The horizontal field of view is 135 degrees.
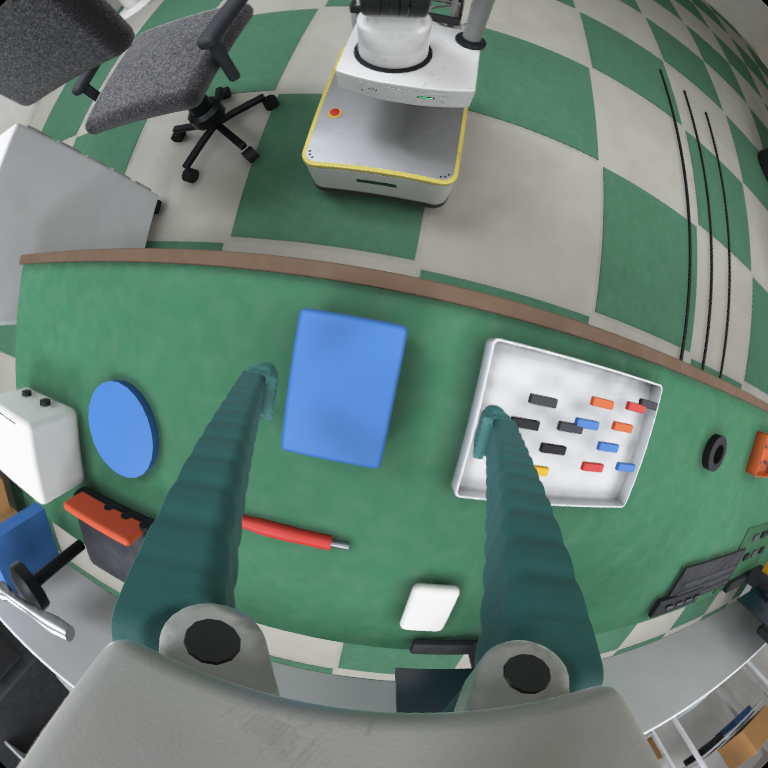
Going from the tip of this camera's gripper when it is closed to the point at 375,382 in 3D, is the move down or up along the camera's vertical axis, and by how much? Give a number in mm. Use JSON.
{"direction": "up", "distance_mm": 24}

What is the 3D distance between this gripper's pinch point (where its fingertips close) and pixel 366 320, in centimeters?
11.6

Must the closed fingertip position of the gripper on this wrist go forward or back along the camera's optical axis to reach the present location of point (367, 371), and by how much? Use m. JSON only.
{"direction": "forward", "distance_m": 0.071}

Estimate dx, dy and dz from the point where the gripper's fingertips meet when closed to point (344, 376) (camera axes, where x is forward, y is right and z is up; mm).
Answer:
(72, -40, 31)

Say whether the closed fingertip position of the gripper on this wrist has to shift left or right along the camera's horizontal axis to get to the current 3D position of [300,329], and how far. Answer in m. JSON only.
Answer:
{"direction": "left", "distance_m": 0.091}

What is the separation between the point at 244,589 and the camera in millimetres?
533

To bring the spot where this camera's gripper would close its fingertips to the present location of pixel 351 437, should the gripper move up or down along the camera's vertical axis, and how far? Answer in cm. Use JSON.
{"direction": "down", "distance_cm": 4.2}

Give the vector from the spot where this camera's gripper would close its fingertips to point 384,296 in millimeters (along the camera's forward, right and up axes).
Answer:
(145, 7, 146)

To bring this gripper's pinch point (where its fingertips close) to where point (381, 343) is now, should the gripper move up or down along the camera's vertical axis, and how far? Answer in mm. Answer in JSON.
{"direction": "up", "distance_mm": 69}

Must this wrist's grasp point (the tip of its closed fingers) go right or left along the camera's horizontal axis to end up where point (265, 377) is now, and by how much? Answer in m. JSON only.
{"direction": "left", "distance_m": 0.097}

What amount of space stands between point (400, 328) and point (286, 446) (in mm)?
200

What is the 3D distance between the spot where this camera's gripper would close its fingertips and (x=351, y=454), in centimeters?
11.3

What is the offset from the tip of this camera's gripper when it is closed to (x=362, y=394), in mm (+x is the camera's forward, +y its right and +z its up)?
(75, -19, 10)

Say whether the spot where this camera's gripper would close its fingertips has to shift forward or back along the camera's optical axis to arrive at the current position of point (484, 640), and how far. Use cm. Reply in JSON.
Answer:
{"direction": "back", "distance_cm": 23.5}

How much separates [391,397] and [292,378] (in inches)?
4.70

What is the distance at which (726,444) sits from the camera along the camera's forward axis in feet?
1.517

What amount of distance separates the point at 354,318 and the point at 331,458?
0.172 metres

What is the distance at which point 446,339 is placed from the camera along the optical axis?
0.457 m

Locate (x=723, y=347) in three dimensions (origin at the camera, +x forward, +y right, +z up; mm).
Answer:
(1215, 2111, 227)

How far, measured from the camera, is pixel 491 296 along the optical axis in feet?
1.424
